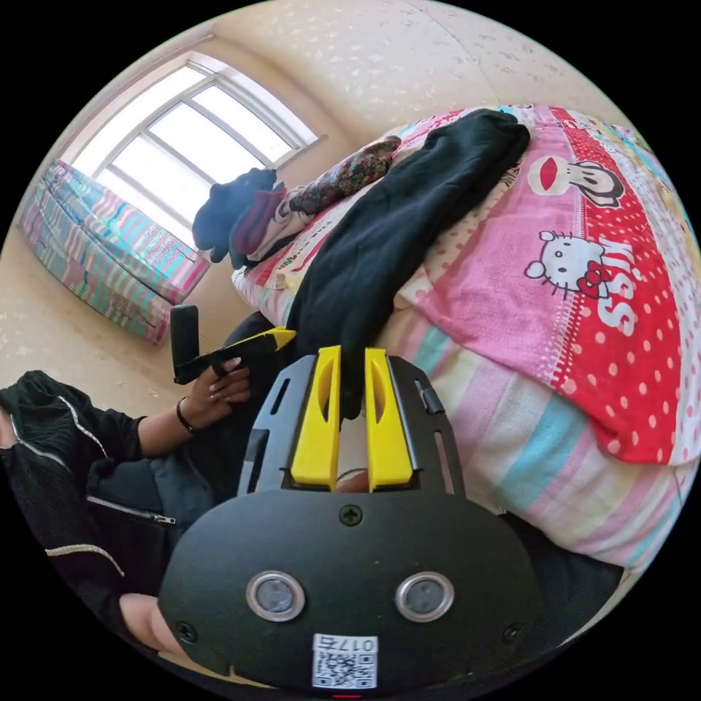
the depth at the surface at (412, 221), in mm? about 159 millimeters
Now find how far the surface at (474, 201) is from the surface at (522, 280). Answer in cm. about 15.4 centimeters
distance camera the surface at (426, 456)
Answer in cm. about 6.3 centimeters
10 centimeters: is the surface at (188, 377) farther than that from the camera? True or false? true
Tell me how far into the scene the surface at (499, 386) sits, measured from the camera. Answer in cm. about 10.4 centimeters
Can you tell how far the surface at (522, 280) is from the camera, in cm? about 11.0 centimeters
